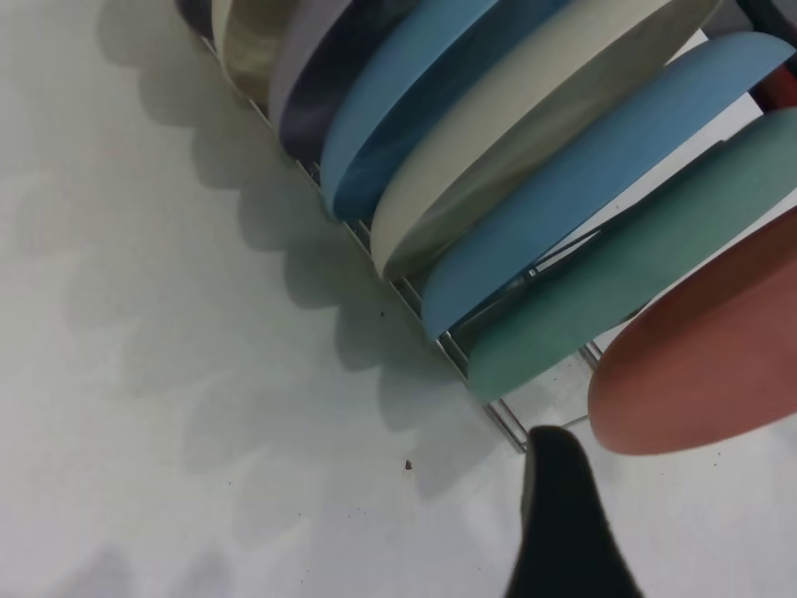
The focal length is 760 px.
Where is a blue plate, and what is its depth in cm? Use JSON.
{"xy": [704, 81], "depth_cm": 25.9}
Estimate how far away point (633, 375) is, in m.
0.301
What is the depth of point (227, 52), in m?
0.312
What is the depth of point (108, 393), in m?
0.305
